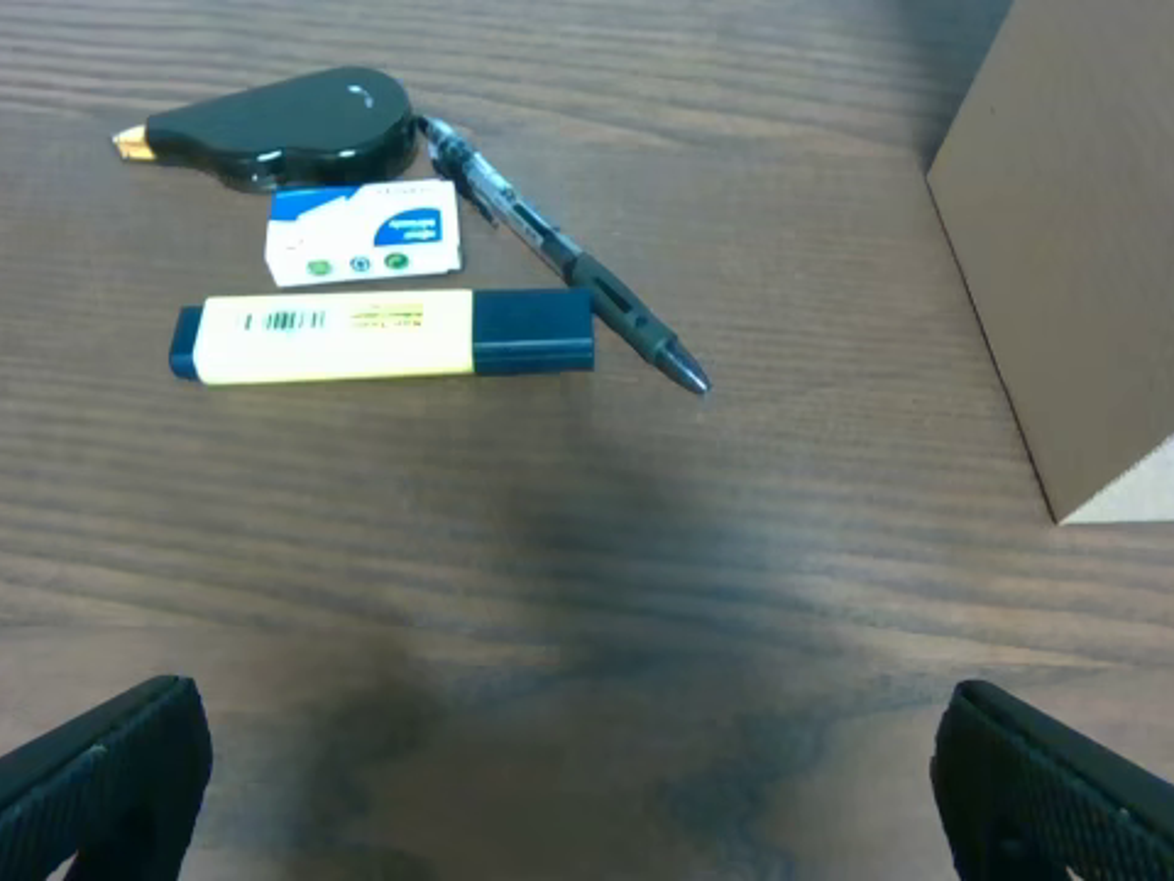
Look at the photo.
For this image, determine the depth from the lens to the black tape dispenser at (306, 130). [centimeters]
Its depth is about 25.3 centimeters.
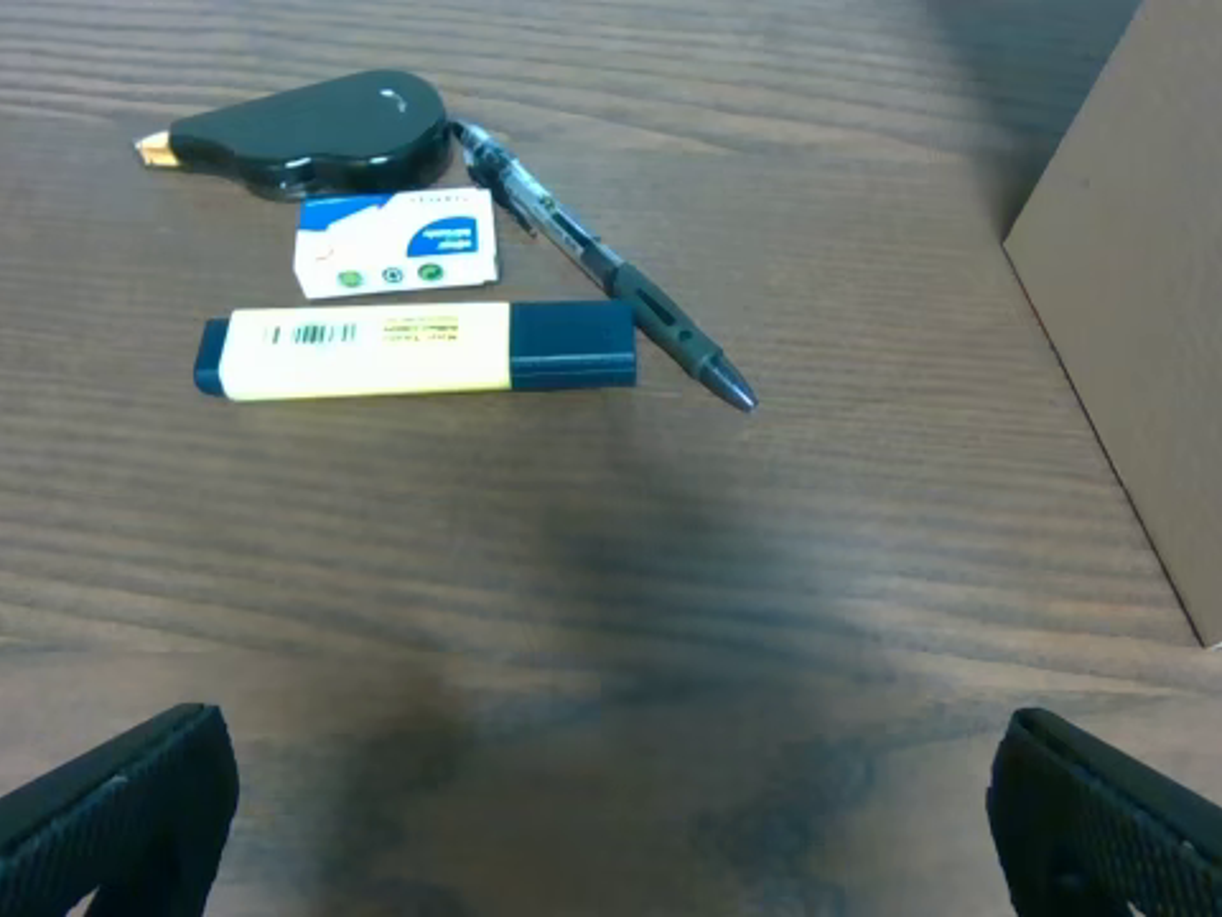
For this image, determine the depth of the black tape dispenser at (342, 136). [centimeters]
Its depth is about 25.3 centimeters.
